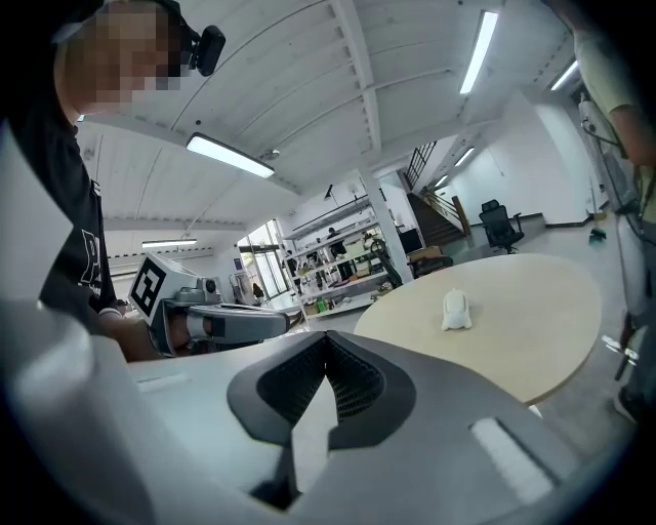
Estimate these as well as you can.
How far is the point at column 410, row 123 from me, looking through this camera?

2.14 m

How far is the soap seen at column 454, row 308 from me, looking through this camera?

0.41 m

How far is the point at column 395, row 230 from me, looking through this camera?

2.59 m

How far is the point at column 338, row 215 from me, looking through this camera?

2.91 m

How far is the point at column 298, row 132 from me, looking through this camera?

1.82 m

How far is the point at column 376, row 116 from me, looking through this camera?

1.68 m

